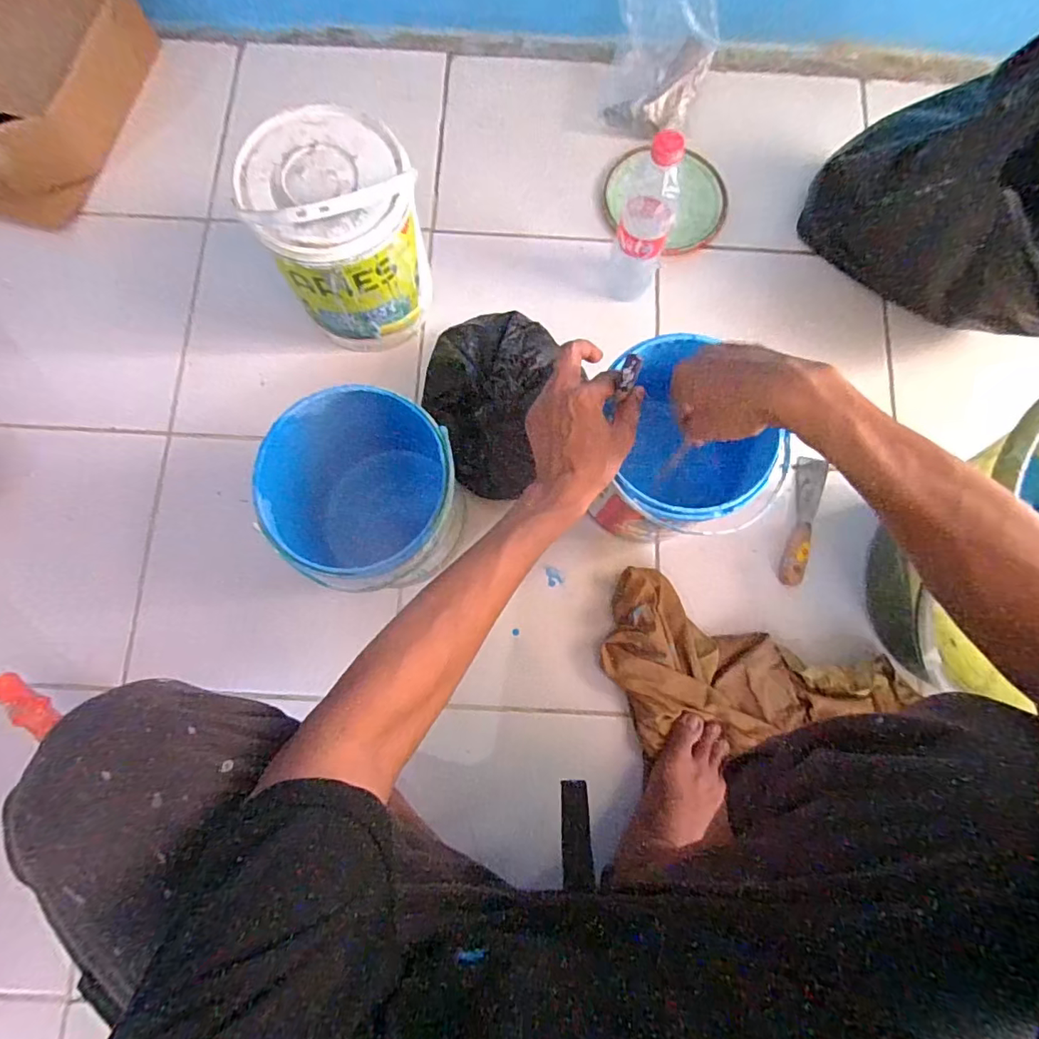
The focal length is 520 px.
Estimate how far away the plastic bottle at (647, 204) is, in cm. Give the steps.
Edge pixels: (666, 128), (630, 301)
Physical size across the line of sight ≈ 20.6 cm
Size in pixels = √((666 - 630)² + (301 - 128)²) = 177 px
Distance = focal length × physical size / size in pixels = 520 × 20.6 / 177 = 60.5 cm
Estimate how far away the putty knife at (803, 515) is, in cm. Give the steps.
Edge pixels: (814, 458), (784, 586)
Physical size across the line of sight ≈ 16.2 cm
Size in pixels = √((814 - 784)² + (586 - 458)²) = 131 px
Distance = focal length × physical size / size in pixels = 520 × 16.2 / 131 = 64.3 cm
